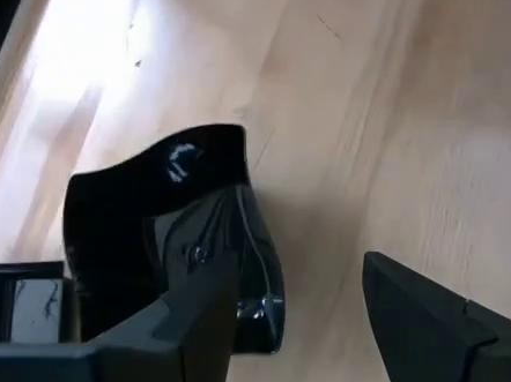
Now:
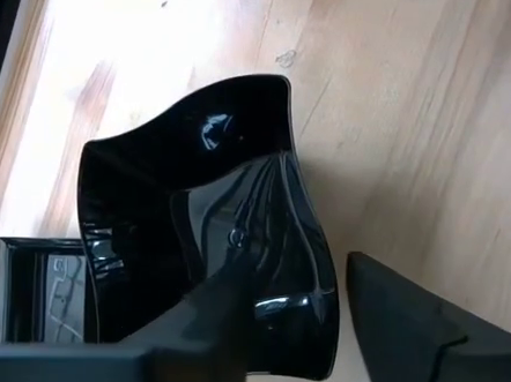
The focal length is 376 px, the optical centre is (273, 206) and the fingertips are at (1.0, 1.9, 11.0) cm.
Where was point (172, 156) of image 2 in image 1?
[149, 187]
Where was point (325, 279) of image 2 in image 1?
[275, 289]
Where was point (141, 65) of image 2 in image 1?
[116, 112]
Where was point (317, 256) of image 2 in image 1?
[269, 269]
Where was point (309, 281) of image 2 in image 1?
[263, 290]
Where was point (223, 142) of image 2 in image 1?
[189, 176]
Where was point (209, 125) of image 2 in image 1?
[181, 163]
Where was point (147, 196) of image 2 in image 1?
[125, 222]
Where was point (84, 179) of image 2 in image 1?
[69, 207]
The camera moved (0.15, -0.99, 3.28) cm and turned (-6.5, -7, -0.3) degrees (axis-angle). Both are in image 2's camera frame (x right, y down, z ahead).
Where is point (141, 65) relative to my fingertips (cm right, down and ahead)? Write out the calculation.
Match in image 1: (116, 112)
Lens distortion: small
Without the rotation = (116, 112) rotated by (6.5, 7, 0.3) degrees = (164, 70)
Parallax in x = 164 - 141 = 23 px
Pixels from centre = 164 - 273 = -109 px
Depth = (focal length * move right - pixels from centre * move ahead) / parallax = (376 * 0.15 - (-109) * 3.28) / 23 = (56.4 - (-357.52)) / 23 = 413.92 / 23 = 18.0 cm
Right of the camera = (x - centre x) * depth / focal length = (141 - 273) * 18.0 / 376 = -6.3 cm
Down from the camera = (y - centre y) * depth / focal length = (65 - 206) * 18.0 / 376 = -6.8 cm
Offset = (right, down, depth) - fingertips = (-6.3, -6.8, 18.0) - (1.0, 1.9, 11.0) = (-7.3, -8.7, 7.0) cm
Between the fingers? no
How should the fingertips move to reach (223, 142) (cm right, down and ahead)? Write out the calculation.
Match in image 1: (189, 176)
Lens distortion: small
Without the rotation = (189, 176) rotated by (6.5, 7, 0.3) degrees = (236, 133)
Parallax in x = 236 - 223 = 13 px
Pixels from centre = 236 - 273 = -37 px
Depth = (focal length * move right - pixels from centre * move ahead) / parallax = (376 * 0.15 - (-37) * 3.28) / 13 = (56.4 - (-121.36)) / 13 = 177.76 / 13 = 13.7 cm
Right of the camera = (x - centre x) * depth / focal length = (223 - 273) * 13.7 / 376 = -1.8 cm
Down from the camera = (y - centre y) * depth / focal length = (142 - 206) * 13.7 / 376 = -2.3 cm
Offset = (right, down, depth) - fingertips = (-1.8, -2.3, 13.7) - (1.0, 1.9, 11.0) = (-2.8, -4.2, 2.7) cm
Between the fingers? no
